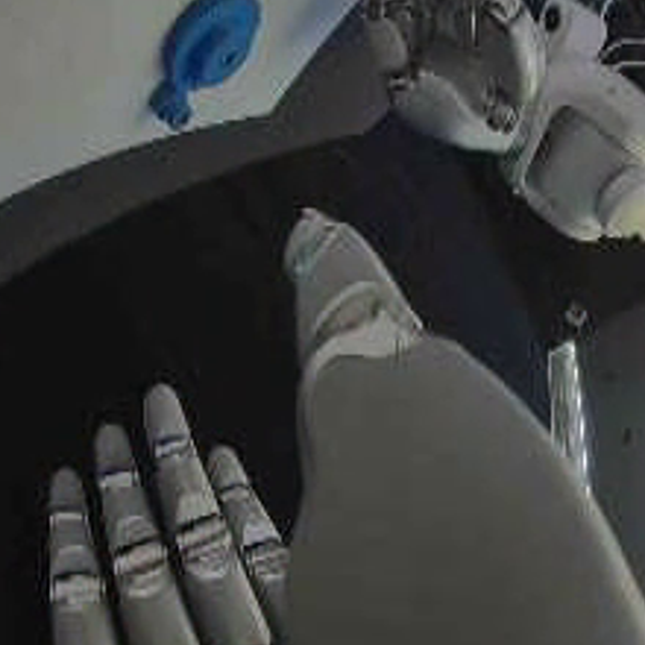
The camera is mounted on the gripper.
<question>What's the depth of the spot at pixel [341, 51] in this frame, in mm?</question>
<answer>384</answer>
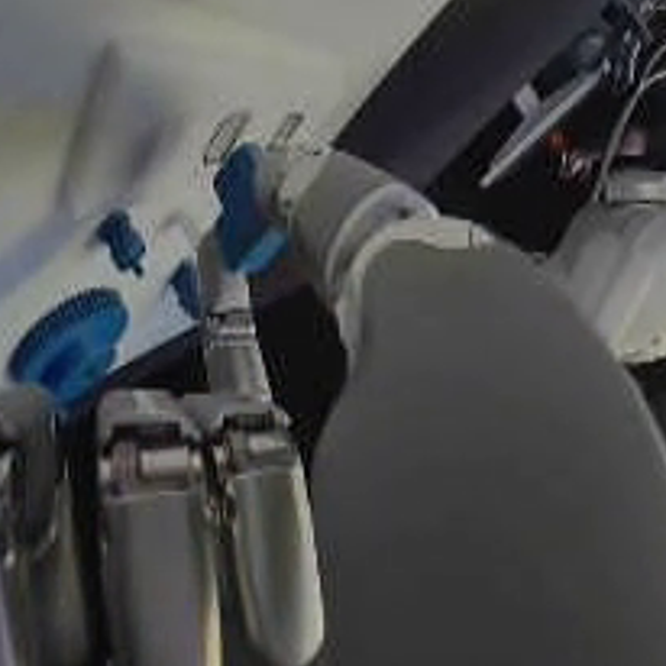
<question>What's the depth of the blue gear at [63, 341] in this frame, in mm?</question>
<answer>167</answer>
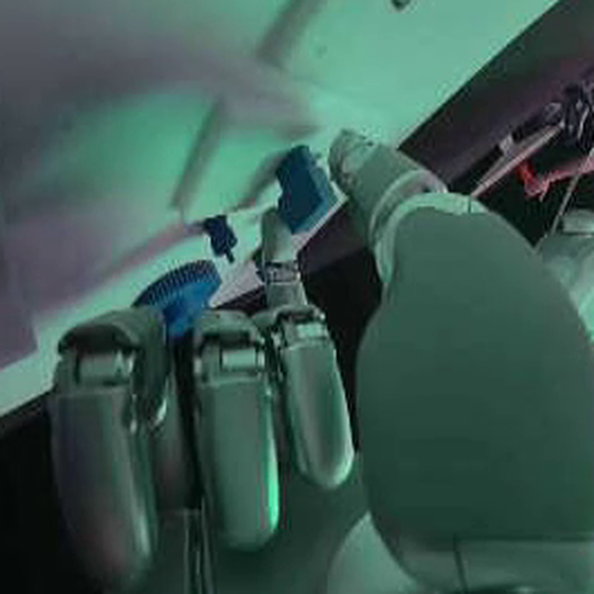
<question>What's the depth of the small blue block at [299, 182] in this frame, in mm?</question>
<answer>128</answer>
